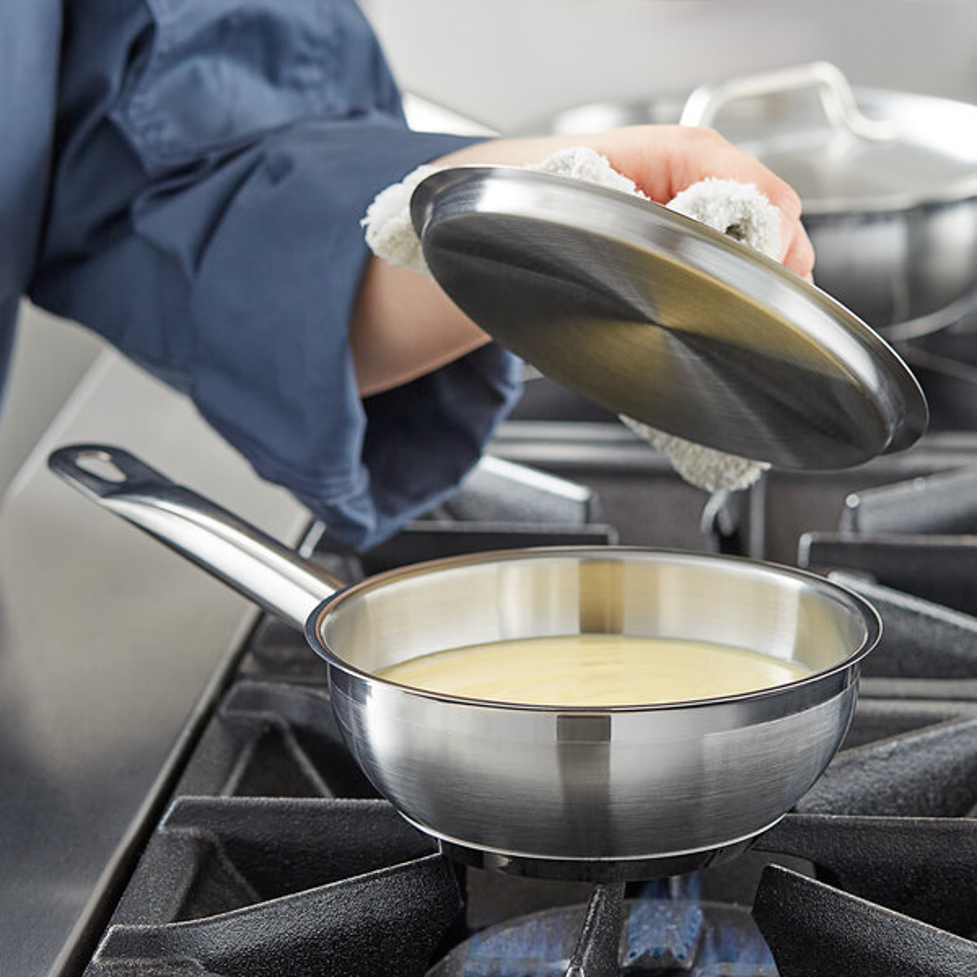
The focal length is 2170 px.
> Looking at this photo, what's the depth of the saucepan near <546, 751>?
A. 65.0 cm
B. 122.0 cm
A
